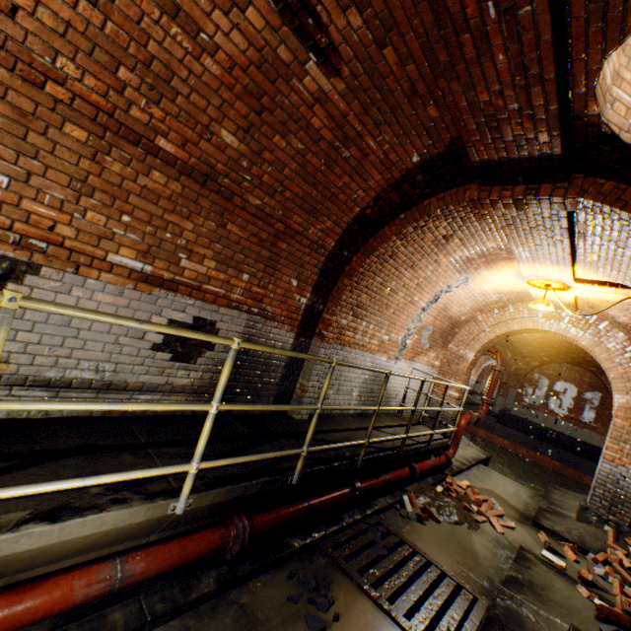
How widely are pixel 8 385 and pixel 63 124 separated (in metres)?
2.09

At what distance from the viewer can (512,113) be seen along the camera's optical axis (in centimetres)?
267

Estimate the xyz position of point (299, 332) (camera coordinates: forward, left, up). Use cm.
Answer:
(482, 25, -26)

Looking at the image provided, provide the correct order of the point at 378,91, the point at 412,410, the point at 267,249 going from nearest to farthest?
the point at 378,91, the point at 267,249, the point at 412,410

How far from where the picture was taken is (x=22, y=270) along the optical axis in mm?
2455

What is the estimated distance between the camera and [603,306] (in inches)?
256

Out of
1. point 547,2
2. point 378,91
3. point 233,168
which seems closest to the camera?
point 547,2

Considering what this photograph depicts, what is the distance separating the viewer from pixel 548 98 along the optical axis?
2.43m

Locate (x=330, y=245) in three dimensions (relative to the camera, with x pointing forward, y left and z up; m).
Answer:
(4.51, -0.22, 0.99)

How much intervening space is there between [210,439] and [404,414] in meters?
6.31

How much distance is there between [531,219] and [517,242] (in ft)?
2.81

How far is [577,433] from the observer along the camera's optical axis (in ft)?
60.3

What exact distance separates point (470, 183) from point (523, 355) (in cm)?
1875

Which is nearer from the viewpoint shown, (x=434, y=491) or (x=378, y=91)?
(x=378, y=91)

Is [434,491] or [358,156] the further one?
[434,491]

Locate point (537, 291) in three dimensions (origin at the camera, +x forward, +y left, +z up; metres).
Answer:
(7.01, -4.94, 0.54)

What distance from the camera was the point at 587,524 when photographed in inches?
267

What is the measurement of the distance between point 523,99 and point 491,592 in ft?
17.9

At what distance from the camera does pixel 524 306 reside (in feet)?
27.5

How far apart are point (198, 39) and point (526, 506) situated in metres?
10.1

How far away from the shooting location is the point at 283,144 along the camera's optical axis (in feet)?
10.5

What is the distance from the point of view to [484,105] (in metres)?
2.68

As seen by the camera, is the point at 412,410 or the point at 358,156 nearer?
the point at 358,156
